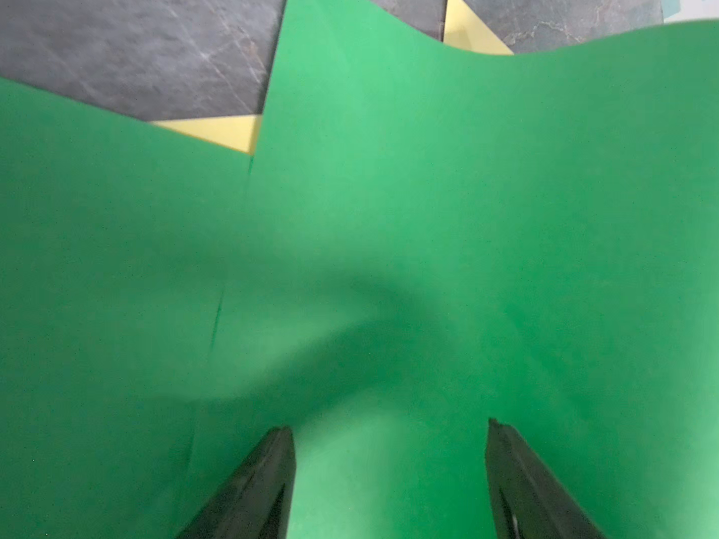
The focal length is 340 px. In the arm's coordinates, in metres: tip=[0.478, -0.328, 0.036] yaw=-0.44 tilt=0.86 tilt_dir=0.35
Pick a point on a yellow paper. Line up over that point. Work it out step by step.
Yellow paper: at (231, 132)
Going straight down, the gripper lands at: (336, 423)
Error right in the picture ≈ -0.039 m
Error up in the picture ≈ 0.082 m
Picture right, in the arm's axes = (cos(yaw), sin(yaw)) = (cos(-0.44), sin(-0.44)) = (0.905, -0.426)
Picture up, in the arm's axes = (-sin(yaw), cos(yaw)) = (0.426, 0.905)
Move = error right × picture right + error up × picture up = -0.039 × (0.905, -0.426) + 0.082 × (0.426, 0.905) = (0.000, 0.091) m
New position = tip + move = (0.478, -0.328) + (0.000, 0.091) = (0.478, -0.237) m
Length of the move = √(0.000² + 0.091²) = 0.091 m
Lined up before the move (within 0.02 m)? 0.091 ≥ 0.02, so no
